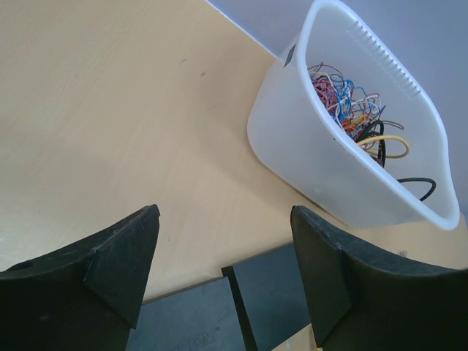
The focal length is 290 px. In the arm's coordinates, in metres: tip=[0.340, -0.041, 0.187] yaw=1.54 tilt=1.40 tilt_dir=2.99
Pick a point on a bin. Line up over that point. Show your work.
Bin: pixel (295, 137)
Going straight down, the gripper lands at: (131, 264)
Gap right in the picture ≈ 0.147 m
Gap up in the picture ≈ 0.151 m
Picture right, in the arm's axes = (cos(yaw), sin(yaw)) = (cos(1.54), sin(1.54)) = (0.031, 1.000)
Picture up, in the arm's axes = (-sin(yaw), cos(yaw)) = (-1.000, 0.031)
Move = gap right × picture right + gap up × picture up = 0.147 × (0.031, 1.000) + 0.151 × (-1.000, 0.031) = (-0.146, 0.152) m
Target = tip + move = (0.340, -0.041) + (-0.146, 0.152) = (0.194, 0.111) m
Distance to move = √((-0.146)² + 0.152²) = 0.211 m
Lined up already (within 0.02 m)? 0.211 ≥ 0.02, so no
